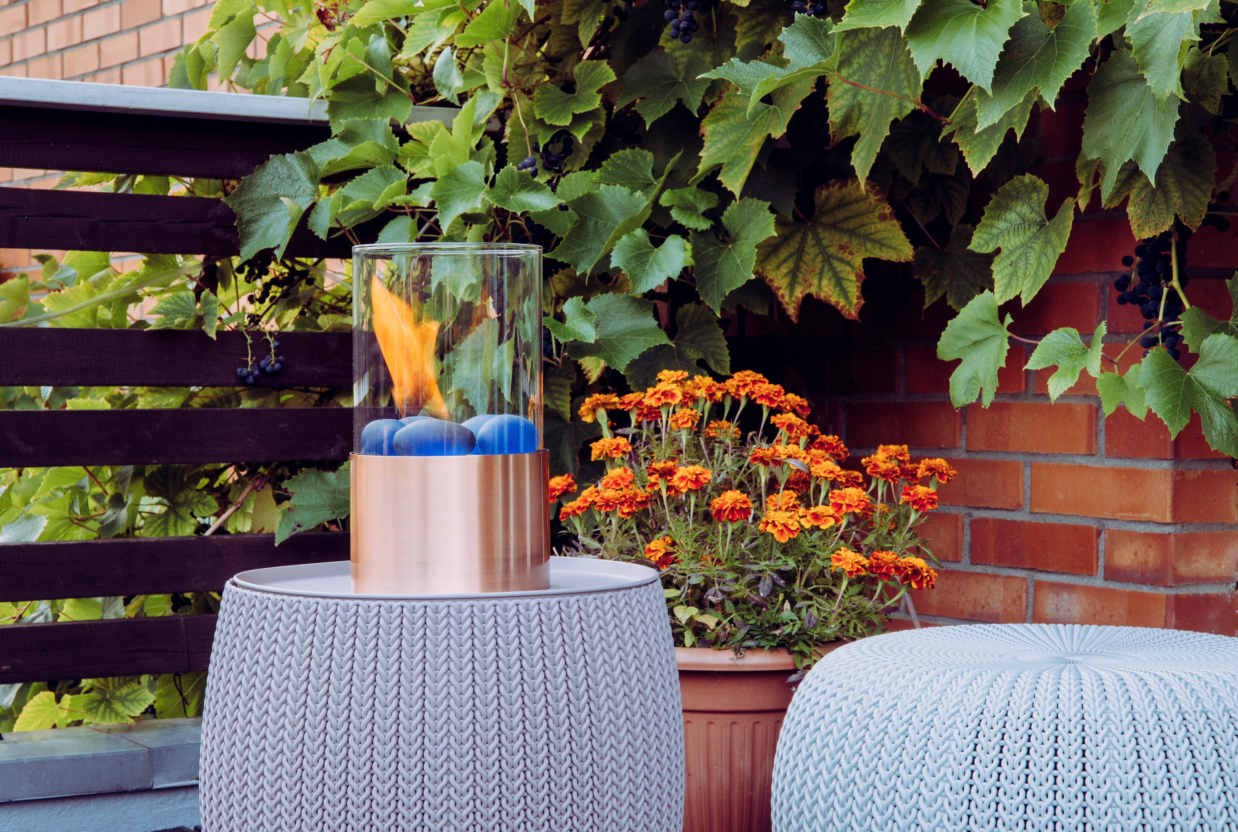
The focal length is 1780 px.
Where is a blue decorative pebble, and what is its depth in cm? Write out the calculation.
Position in the image: (433, 440)
Edges: (393, 440), (476, 440)
Size in the image = 476 − 393 = 83 px
True size ≈ 7.1 cm
Depth = focal length × true size ÷ size in the image = 1780 × 7.1 ÷ 83 = 152.3 cm
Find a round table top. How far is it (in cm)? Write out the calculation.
Position in the image: (341, 580)
Edges: (233, 580), (656, 576)
Size in the image = √((656 − 233)² + (580 − 576)²) = 423 px
True size ≈ 38.1 cm
Depth = focal length × true size ÷ size in the image = 1780 × 38.1 ÷ 423 = 160.3 cm
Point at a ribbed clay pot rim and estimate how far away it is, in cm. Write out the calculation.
Position in the image: (742, 664)
Edges: (675, 661), (846, 643)
Size in the image = √((846 − 675)² + (661 − 643)²) = 172 px
True size ≈ 18.3 cm
Depth = focal length × true size ÷ size in the image = 1780 × 18.3 ÷ 172 = 189.4 cm
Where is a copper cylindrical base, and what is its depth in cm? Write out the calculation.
Position in the image: (450, 523)
Edges: (353, 528), (549, 523)
Size in the image = √((549 − 353)² + (528 − 523)²) = 196 px
True size ≈ 16.3 cm
Depth = focal length × true size ÷ size in the image = 1780 × 16.3 ÷ 196 = 148.0 cm
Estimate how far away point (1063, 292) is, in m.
2.183
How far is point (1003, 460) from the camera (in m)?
2.269
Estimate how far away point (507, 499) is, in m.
1.505
